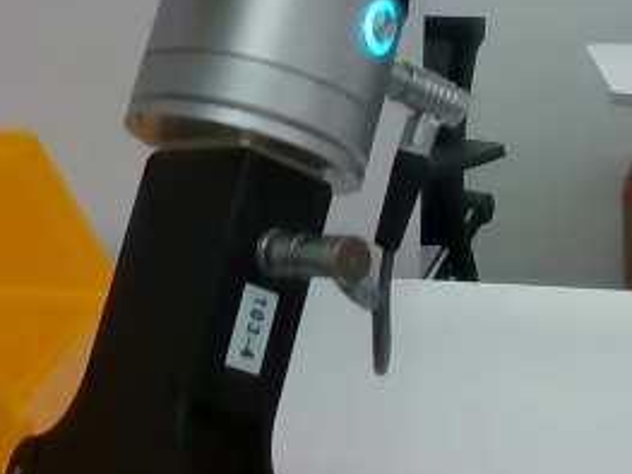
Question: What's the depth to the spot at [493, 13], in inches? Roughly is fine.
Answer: I'd say 102 inches.

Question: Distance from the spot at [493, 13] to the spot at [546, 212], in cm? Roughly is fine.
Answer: It comes to 38 centimeters.

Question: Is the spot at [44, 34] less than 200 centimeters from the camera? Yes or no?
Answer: Yes

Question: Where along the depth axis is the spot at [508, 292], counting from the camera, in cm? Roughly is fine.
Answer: Approximately 77 centimeters.

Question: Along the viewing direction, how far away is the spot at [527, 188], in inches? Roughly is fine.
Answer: Depth: 105 inches.

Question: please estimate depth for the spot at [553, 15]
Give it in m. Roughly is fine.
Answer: I'd say 2.58 meters.

